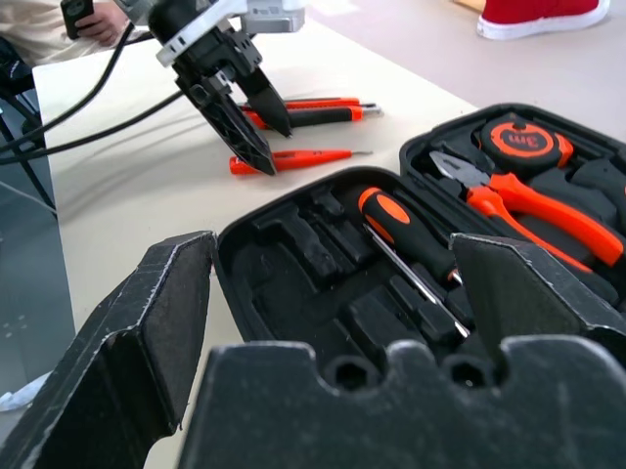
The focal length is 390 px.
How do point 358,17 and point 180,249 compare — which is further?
point 358,17

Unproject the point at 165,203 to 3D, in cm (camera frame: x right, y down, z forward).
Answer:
(-11.5, -2.3, 31.0)

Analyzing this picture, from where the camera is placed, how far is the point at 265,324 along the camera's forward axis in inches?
8.26

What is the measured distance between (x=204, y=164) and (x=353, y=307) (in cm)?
20.4

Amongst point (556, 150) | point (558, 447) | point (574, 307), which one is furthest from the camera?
point (556, 150)

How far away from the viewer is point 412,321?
0.669 feet

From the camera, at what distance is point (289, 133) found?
0.36m

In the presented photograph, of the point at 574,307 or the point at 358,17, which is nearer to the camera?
the point at 574,307

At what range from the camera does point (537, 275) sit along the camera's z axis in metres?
0.07

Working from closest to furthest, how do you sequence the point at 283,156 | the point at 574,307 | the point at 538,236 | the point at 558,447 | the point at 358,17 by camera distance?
the point at 558,447
the point at 574,307
the point at 538,236
the point at 283,156
the point at 358,17

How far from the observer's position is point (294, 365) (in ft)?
0.16

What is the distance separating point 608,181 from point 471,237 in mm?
222

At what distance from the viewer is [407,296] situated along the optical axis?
211mm

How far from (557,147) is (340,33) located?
0.36 metres

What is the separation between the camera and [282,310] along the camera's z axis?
0.719 ft

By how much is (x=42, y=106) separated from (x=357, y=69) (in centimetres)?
36.9

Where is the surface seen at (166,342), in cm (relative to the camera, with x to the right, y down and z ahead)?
(-2.4, 1.9, 6.6)

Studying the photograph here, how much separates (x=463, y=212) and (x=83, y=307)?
0.815 ft

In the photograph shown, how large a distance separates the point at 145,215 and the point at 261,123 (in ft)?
0.46

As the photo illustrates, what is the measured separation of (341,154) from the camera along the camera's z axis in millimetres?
331

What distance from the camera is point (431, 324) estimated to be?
19.6 cm

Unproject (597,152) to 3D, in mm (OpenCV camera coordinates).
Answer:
(205, -57, 274)

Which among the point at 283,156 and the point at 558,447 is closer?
the point at 558,447
